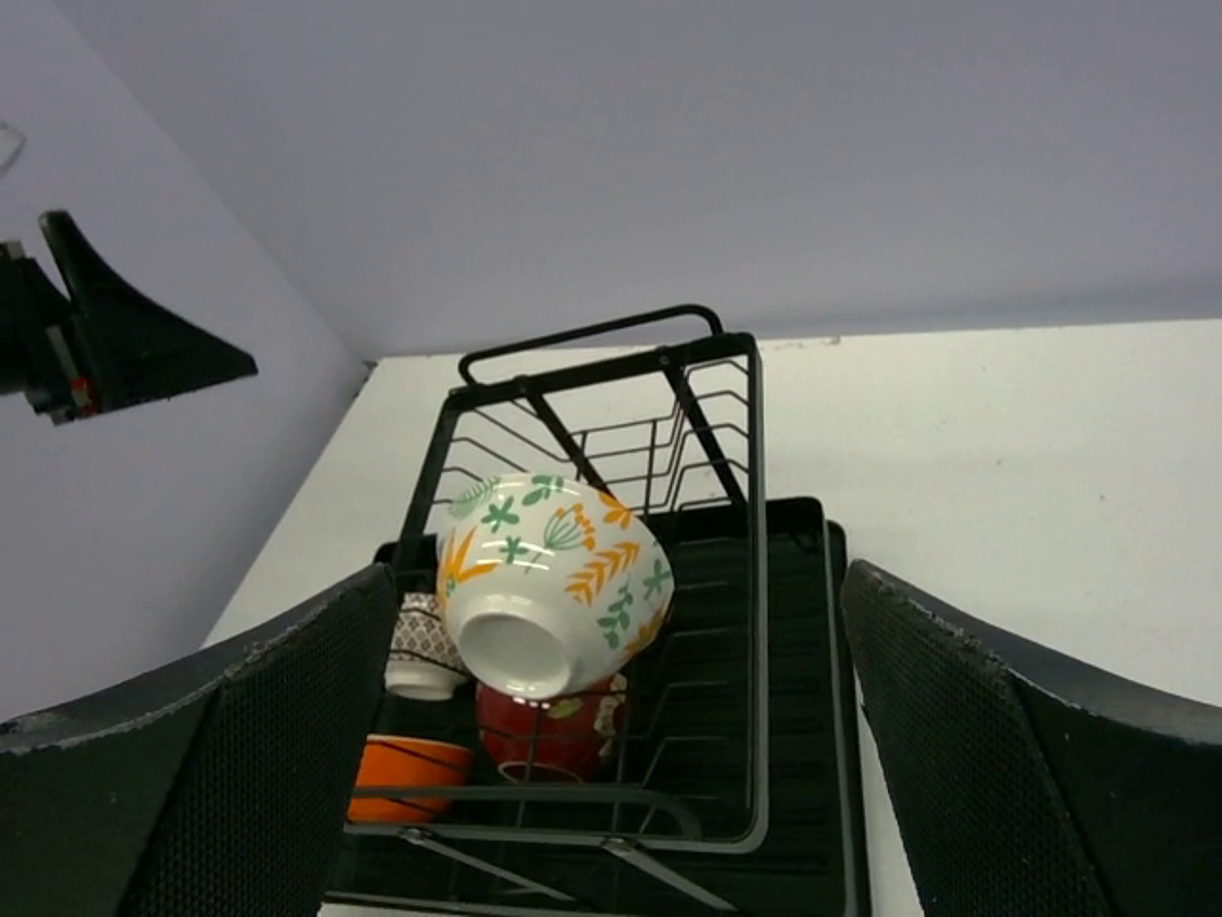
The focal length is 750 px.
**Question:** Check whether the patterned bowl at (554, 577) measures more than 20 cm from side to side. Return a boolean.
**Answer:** false

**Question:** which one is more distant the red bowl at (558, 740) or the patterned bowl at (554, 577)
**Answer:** The red bowl, it's more distant.

